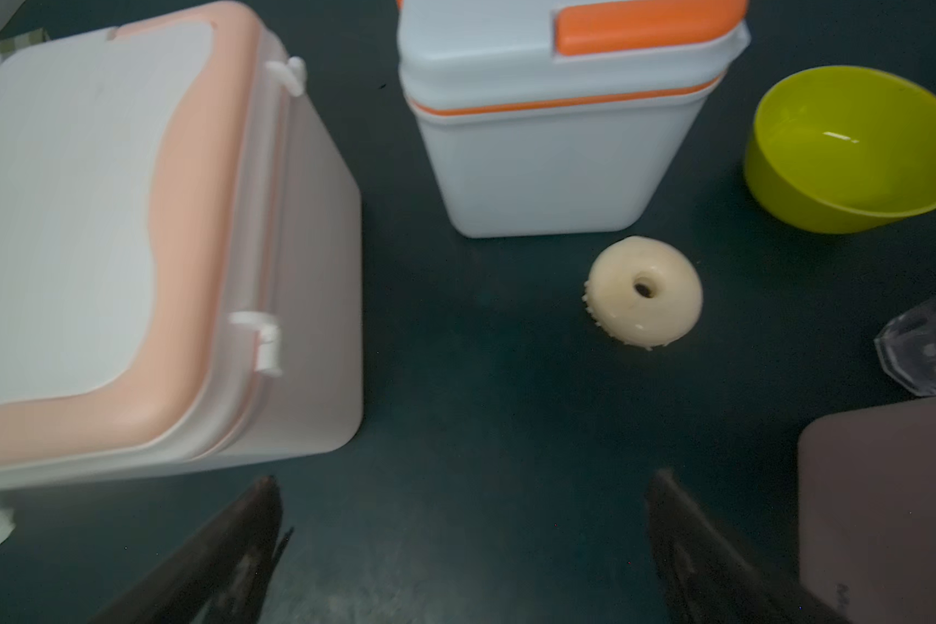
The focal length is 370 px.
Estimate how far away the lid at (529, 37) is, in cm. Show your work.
Physical size ≈ 15.3 cm
Edge pixels: (398, 37), (748, 37)
Size in pixels = 748 - 398 = 350 px
Depth = focal length · physical size / size in pixels = 370 · 15.3 / 350 = 16.2 cm
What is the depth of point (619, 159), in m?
0.209
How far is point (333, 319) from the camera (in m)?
0.235
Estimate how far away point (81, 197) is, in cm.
15.8
